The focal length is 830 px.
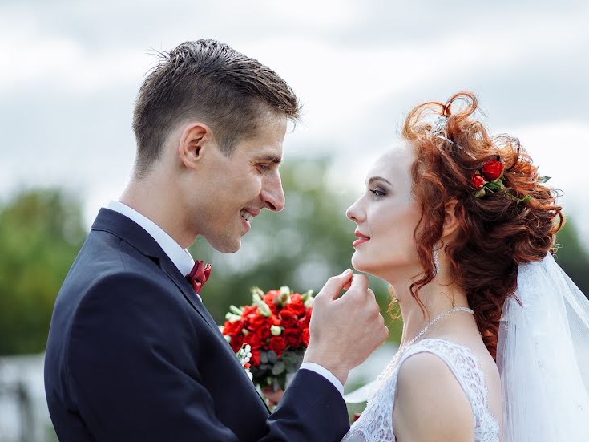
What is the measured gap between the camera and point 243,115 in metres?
3.16

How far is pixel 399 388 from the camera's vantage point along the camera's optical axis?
10.4 feet

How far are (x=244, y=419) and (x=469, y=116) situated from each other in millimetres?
1669

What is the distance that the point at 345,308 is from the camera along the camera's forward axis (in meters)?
3.15

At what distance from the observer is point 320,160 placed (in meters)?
36.8

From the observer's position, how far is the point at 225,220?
321 cm

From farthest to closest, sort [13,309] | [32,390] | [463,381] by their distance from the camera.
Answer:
[13,309] → [32,390] → [463,381]

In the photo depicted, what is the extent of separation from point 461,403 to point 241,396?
0.83m

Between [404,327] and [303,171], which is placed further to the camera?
[303,171]

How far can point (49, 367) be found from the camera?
282 centimetres

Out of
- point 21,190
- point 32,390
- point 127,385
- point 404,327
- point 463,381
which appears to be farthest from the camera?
point 21,190

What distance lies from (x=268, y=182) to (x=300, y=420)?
993mm

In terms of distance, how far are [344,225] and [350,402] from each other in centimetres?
3191

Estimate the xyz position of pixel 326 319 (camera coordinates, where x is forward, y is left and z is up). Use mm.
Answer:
(3124, -121, -372)

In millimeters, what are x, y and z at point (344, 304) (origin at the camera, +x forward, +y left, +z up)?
(3157, -193, -318)

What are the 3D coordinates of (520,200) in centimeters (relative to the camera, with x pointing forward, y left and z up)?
(354, -97, 9)

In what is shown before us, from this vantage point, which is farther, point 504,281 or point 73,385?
point 504,281

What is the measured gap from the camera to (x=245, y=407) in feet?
9.44

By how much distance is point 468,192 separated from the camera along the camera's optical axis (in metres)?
3.50

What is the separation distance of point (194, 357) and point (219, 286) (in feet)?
94.7

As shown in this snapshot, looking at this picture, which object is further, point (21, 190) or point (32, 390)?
point (21, 190)

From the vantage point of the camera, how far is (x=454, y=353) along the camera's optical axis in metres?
3.21

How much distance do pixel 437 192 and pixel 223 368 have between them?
1214mm
